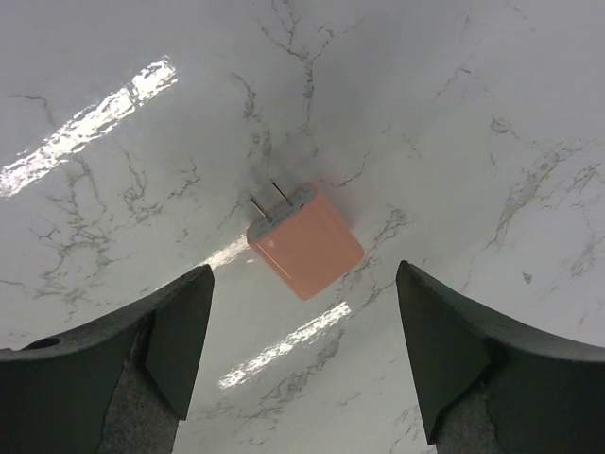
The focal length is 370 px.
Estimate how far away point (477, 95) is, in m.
0.189
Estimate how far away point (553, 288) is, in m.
0.257
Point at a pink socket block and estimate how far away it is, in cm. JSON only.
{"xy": [303, 240], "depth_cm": 17.1}
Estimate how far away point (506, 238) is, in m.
0.230
